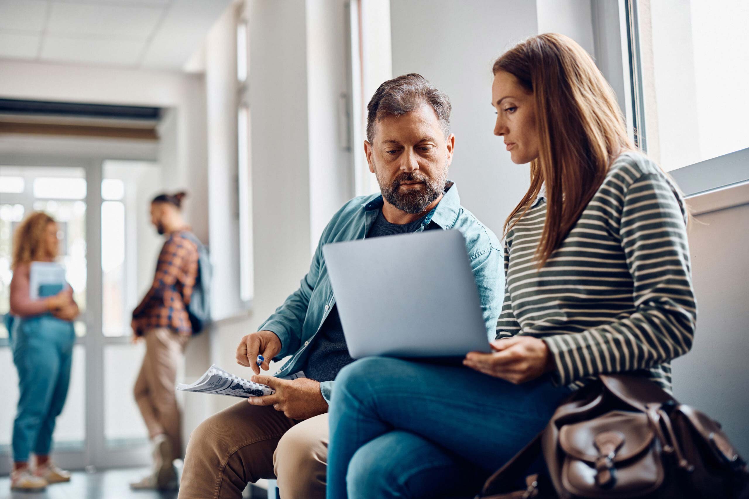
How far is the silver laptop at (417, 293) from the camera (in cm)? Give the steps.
Opposite edges: (332, 291), (478, 291)
True size ≈ 22.6 cm
Apparent size = 478 − 332 = 146 px
Focal length ≈ 720 px
Depth = focal length × true size ÷ apparent size = 720 × 22.6 ÷ 146 = 111.5 cm
